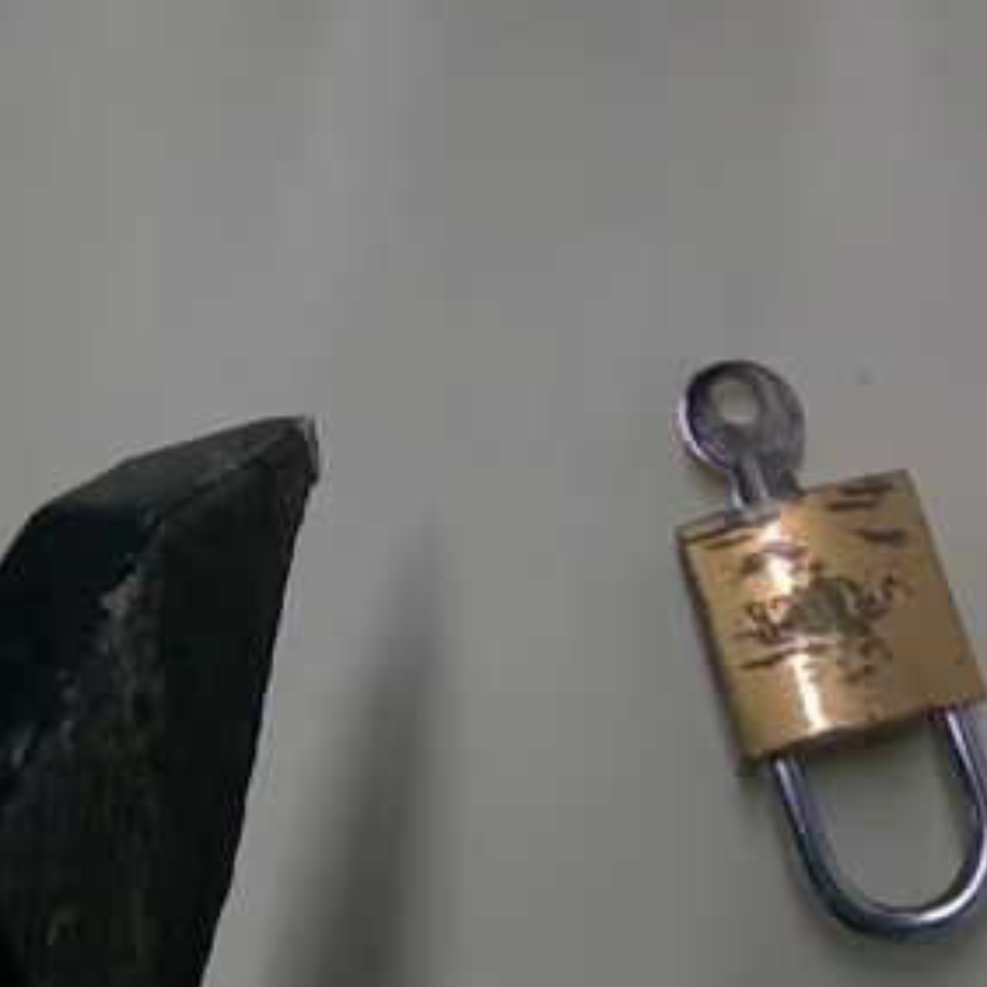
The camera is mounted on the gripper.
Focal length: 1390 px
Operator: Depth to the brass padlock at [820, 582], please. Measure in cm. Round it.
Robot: About 13 cm.
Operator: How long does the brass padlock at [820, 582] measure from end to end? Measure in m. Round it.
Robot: About 0.06 m.
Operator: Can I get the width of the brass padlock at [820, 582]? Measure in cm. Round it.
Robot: About 2 cm.
